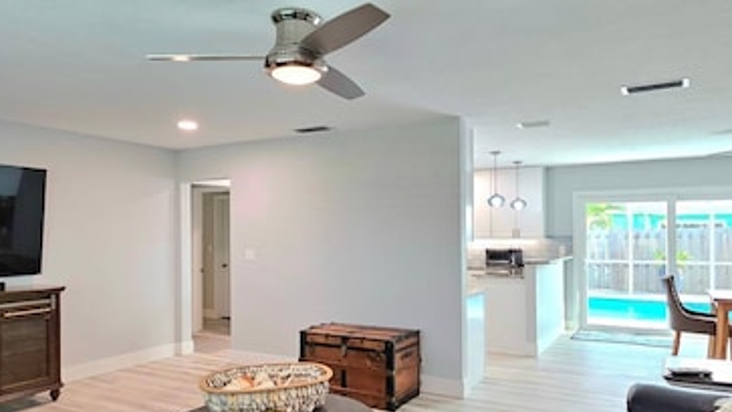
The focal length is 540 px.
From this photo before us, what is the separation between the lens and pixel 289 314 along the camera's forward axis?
219 inches

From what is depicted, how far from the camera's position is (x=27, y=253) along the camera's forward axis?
15.7 feet

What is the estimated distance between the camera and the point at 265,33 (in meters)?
2.73

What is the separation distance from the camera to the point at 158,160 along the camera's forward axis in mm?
6162

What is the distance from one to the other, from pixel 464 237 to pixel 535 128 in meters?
1.32

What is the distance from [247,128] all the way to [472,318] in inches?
106

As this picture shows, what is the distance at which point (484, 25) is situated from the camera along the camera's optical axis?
2.61 meters

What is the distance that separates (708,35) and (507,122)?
215cm

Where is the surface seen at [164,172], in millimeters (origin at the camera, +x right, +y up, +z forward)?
(-2271, 361, 6232)

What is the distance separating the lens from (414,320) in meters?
4.80

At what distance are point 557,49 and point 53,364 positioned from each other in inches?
175

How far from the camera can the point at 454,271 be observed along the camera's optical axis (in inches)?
181

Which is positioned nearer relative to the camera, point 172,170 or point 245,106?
point 245,106

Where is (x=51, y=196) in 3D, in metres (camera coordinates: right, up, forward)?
(-2.88, 0.07, 5.07)

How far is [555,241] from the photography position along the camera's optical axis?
26.0 ft

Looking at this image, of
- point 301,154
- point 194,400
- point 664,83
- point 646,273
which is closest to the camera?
point 664,83

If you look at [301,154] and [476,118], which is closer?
[476,118]

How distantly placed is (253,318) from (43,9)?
3939mm

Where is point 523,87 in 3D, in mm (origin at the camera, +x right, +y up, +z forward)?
(1072, 793, 3716)

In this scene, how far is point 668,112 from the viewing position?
14.5 ft

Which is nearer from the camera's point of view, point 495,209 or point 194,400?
point 194,400

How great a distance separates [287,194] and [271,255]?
663mm

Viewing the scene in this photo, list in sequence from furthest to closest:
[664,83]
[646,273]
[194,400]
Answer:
[646,273] > [194,400] > [664,83]
